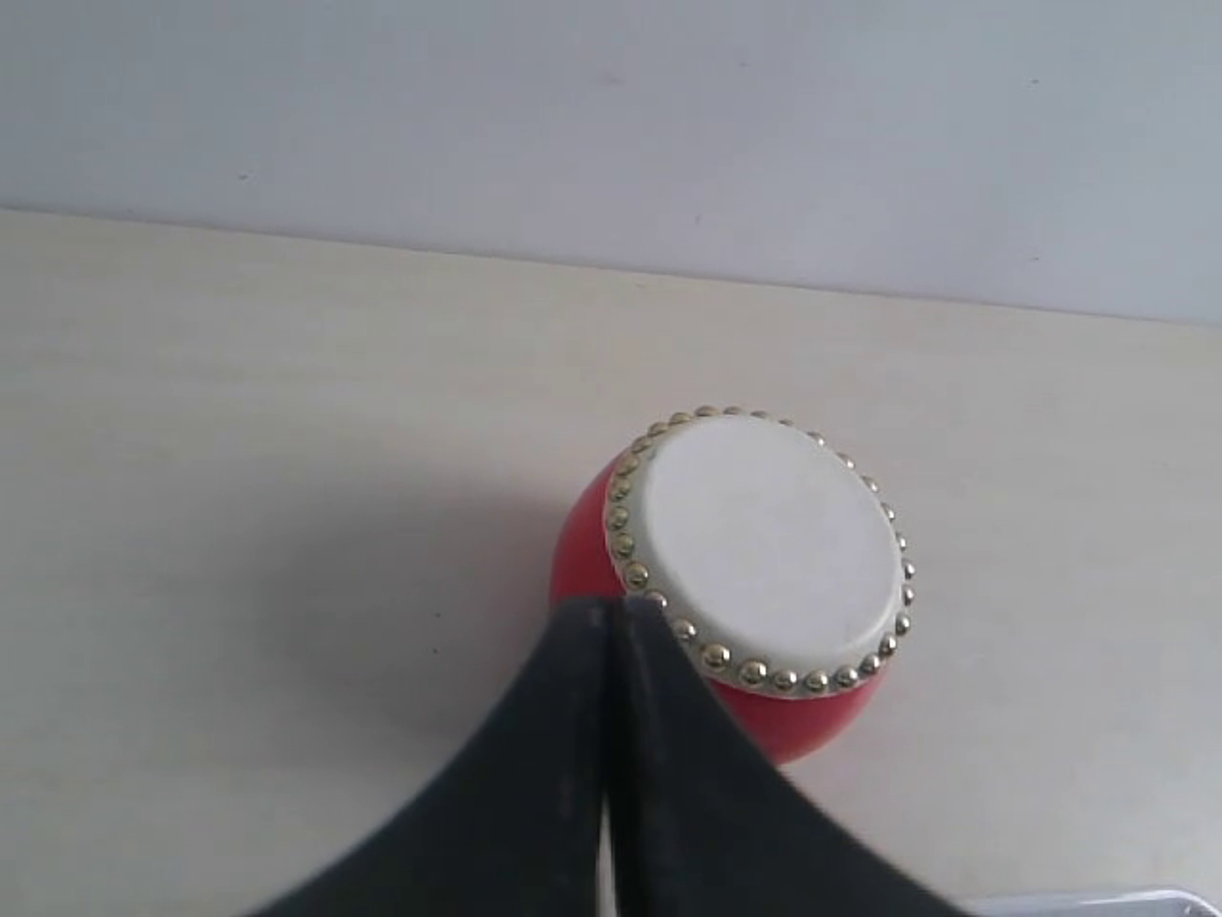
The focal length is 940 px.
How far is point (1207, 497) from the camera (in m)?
0.612
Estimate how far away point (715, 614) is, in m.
0.325
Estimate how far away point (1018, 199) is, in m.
0.607
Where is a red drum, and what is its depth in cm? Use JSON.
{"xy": [728, 516], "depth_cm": 35.3}
